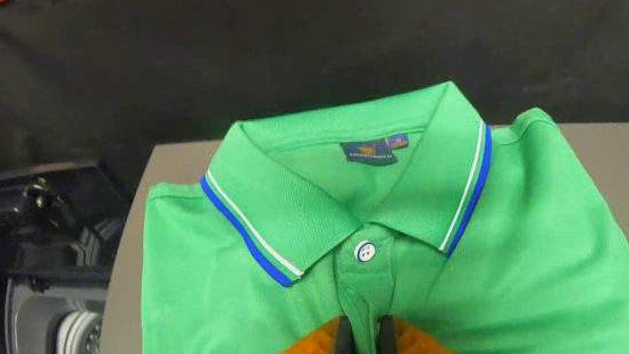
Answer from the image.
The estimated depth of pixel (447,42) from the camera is 0.521m.
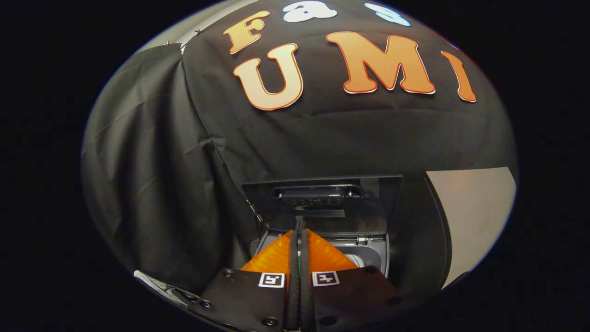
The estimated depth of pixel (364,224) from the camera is 0.317m.
